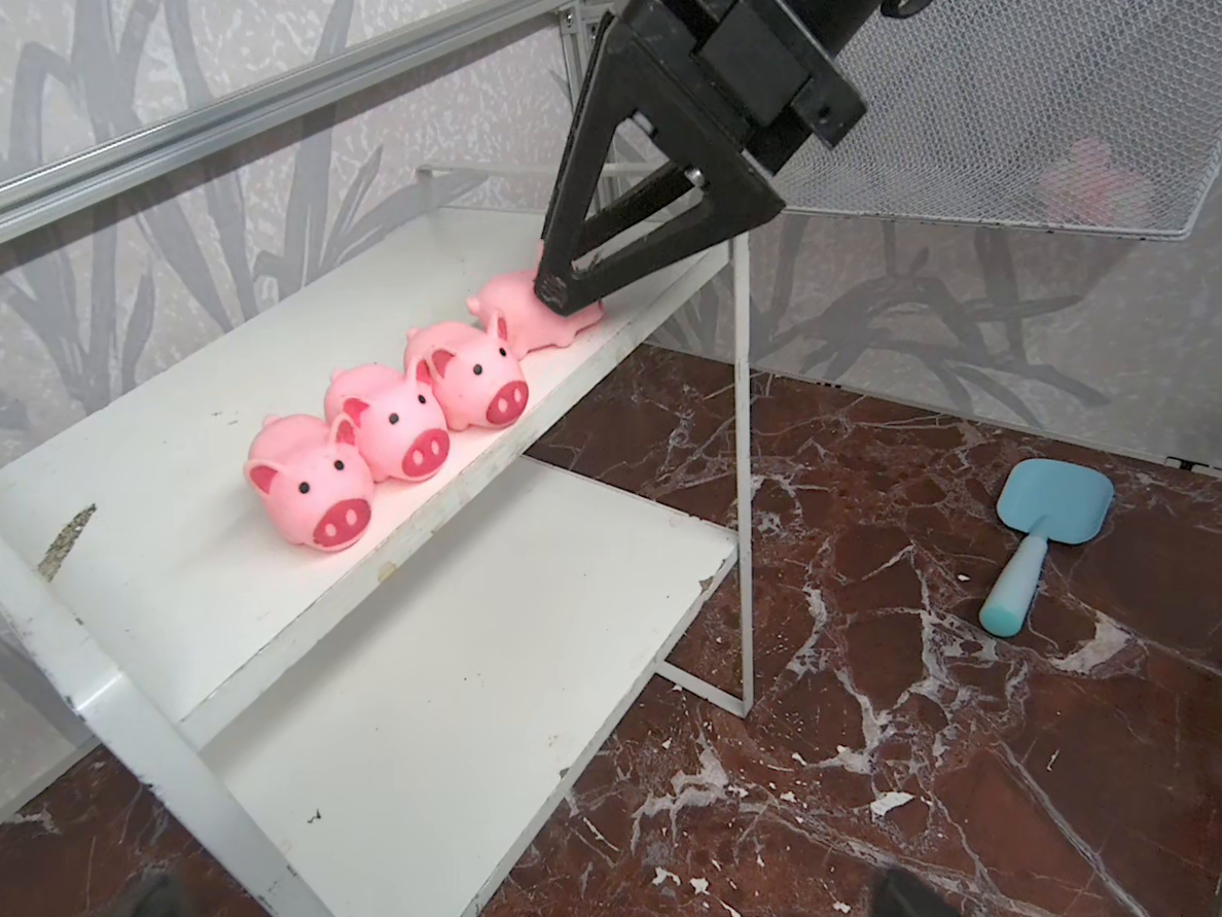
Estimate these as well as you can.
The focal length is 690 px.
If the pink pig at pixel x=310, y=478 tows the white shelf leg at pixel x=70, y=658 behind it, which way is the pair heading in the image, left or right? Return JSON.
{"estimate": "right"}

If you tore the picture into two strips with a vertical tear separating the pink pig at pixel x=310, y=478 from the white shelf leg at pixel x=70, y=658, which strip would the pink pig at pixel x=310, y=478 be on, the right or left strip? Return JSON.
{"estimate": "right"}

